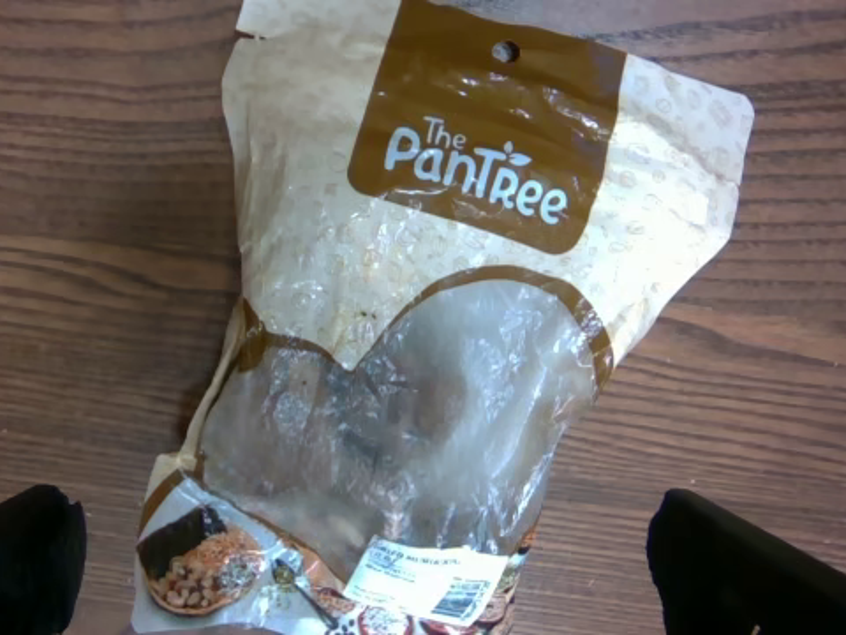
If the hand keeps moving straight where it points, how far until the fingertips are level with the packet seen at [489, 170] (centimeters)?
9.2
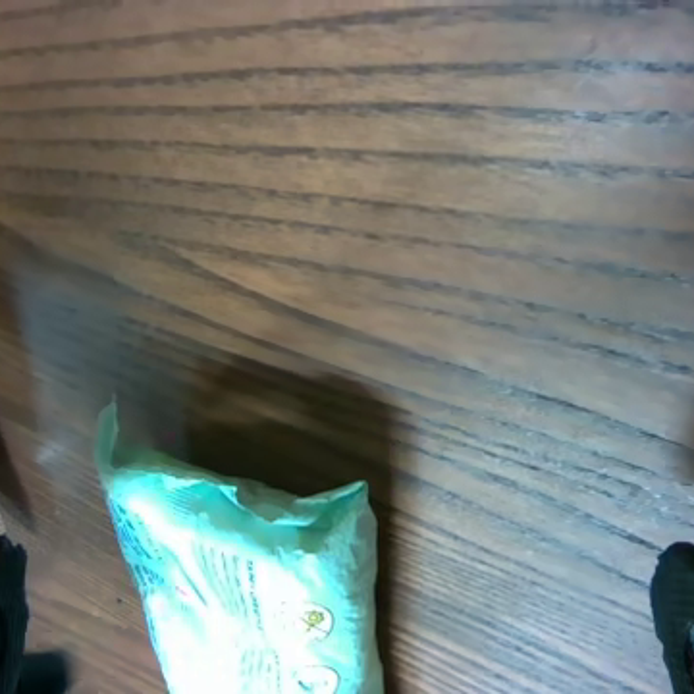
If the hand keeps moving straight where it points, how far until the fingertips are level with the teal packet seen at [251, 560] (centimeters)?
2.9
